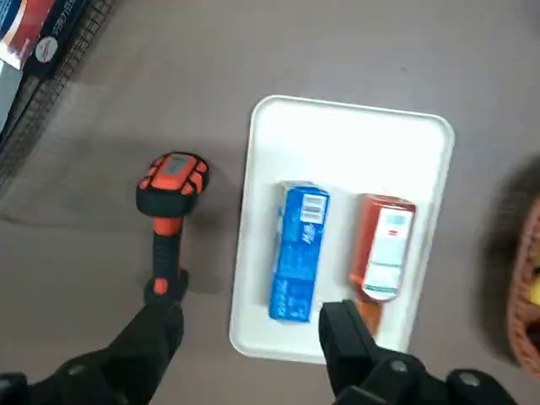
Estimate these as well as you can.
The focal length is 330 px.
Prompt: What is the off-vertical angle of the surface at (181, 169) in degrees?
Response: 22 degrees

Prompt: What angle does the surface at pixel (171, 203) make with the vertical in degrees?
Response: 79 degrees

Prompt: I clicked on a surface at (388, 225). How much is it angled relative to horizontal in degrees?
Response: 3 degrees

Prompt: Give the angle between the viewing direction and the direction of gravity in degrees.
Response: 11 degrees

